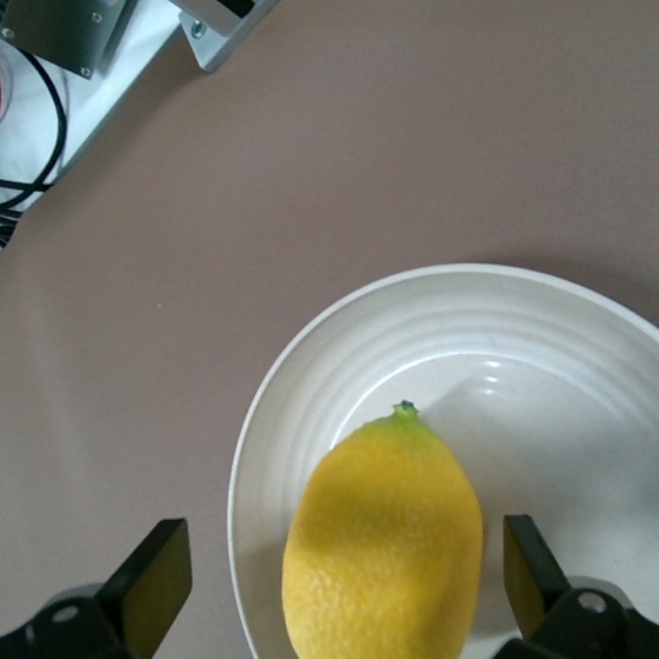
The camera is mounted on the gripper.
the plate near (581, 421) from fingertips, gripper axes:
3.0 inches right, then 1.1 inches up, then 0.5 inches forward
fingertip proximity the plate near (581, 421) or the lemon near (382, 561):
lemon
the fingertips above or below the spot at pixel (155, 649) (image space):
above
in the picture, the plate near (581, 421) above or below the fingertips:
above
